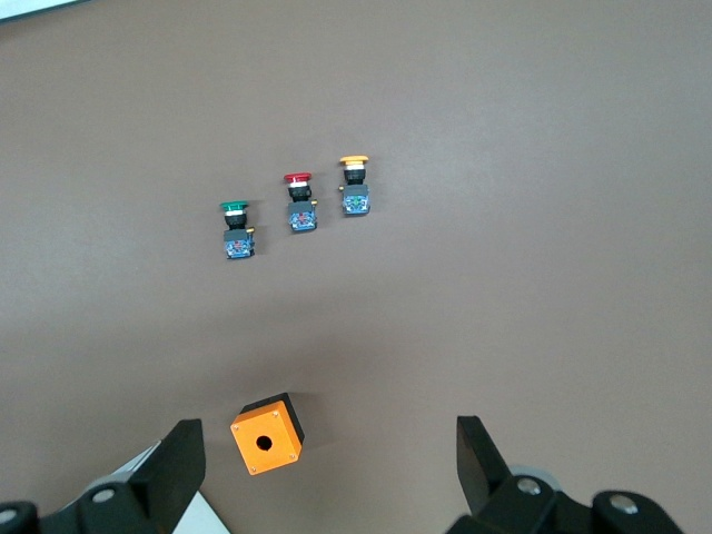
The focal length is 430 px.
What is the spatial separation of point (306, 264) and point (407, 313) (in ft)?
0.530

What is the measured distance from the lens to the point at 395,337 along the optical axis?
0.626 metres

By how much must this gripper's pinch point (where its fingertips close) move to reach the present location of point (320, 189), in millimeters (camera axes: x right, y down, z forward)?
(-42, -171, 440)

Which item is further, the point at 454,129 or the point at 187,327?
the point at 187,327

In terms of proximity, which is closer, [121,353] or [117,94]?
[117,94]

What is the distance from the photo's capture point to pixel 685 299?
60.3cm

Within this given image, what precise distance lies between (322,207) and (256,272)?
13.3 centimetres

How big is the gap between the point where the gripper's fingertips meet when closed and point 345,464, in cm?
54.5

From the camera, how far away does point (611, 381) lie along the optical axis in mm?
621

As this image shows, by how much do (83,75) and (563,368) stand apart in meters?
0.799

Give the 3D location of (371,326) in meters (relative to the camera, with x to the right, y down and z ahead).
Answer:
(0.018, 0.084, 0.626)

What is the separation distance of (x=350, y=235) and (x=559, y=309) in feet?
1.034

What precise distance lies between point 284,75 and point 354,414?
495 millimetres

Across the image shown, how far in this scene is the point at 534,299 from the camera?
612 mm

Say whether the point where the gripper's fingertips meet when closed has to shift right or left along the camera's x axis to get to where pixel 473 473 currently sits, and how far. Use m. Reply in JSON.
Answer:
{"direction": "right", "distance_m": 0.045}

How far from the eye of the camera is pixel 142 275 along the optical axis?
0.628 m

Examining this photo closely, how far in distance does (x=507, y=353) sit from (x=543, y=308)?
0.081 m

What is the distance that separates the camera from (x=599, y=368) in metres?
0.620

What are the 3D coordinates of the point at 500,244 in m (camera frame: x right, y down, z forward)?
(0.198, -0.035, 0.604)

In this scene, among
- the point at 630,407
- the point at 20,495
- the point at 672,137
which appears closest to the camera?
the point at 672,137

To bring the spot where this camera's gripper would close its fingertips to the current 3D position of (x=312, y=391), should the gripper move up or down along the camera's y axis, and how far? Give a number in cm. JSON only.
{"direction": "down", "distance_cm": 12.2}

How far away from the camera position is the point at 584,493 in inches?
25.35

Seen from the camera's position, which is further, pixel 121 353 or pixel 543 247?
pixel 121 353

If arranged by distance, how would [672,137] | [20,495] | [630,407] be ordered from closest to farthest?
[672,137] < [630,407] < [20,495]

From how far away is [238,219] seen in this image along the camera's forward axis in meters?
0.589

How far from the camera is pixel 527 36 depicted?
569mm

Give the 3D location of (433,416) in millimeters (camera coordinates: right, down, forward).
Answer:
(111, 220, 639)
